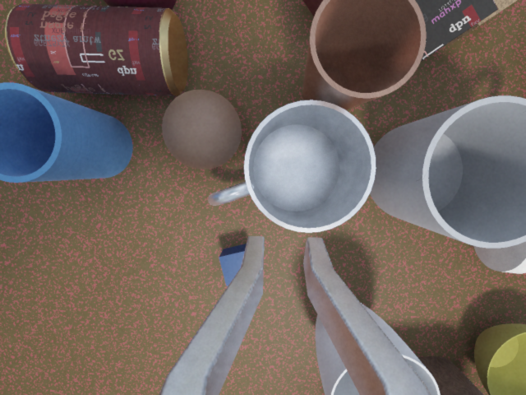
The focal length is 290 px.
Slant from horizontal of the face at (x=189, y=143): 25 degrees
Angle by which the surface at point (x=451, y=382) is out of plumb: 0 degrees
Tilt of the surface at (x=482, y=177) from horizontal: 90 degrees
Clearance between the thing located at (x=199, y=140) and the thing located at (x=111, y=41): 0.005 m
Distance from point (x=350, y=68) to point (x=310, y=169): 0.096 m
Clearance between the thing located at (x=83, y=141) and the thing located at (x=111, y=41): 0.012 m
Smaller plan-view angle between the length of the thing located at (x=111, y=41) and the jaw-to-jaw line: 1 degree
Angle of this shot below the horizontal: 85 degrees
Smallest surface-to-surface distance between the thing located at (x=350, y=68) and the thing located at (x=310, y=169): 0.003 m
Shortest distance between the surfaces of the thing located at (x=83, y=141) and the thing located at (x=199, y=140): 0.043 m
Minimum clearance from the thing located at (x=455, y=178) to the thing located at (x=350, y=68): 0.036 m
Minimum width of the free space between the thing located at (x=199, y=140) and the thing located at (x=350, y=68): 0.060 m
